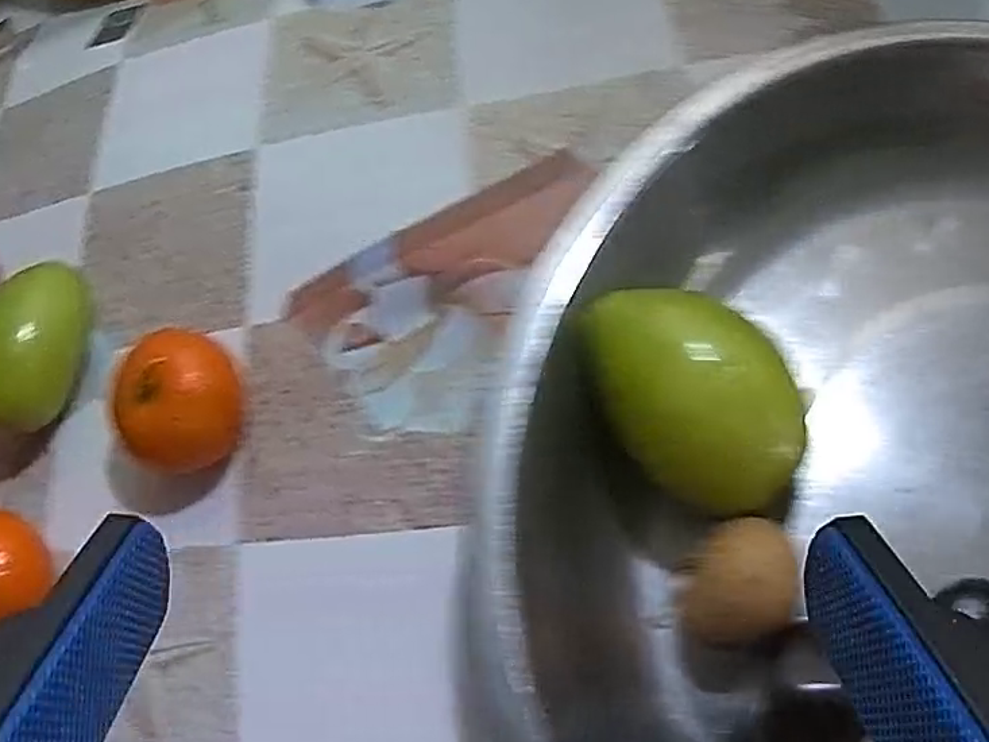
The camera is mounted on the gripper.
Compute the depth of the green fruit in camera coordinates. [millimeters] -> Close to 153mm.
how wide is the green fruit, more than 90mm? True or false? -> False
